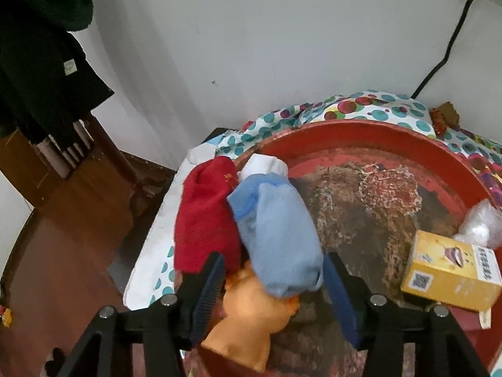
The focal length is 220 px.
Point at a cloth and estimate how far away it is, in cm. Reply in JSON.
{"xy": [277, 231], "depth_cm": 14.0}
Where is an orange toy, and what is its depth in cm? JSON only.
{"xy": [255, 315], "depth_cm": 13.8}
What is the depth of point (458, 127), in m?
0.274
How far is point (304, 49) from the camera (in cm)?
33.6
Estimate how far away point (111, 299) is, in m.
0.859
